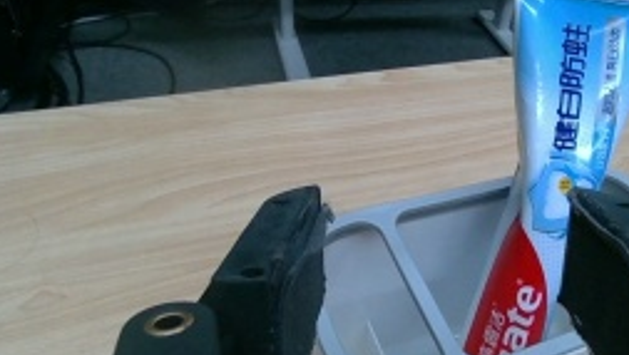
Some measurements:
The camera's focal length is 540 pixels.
**Who's farther from the camera here, pixel (23, 147) or pixel (50, 70)?**
pixel (50, 70)

**What's the camera's distance to pixel (1, 68) (centimeters)? Number only.**
143.9

**Along the viewing direction, how far away is pixel (371, 204) (centimeters)? Number only.**
36.4

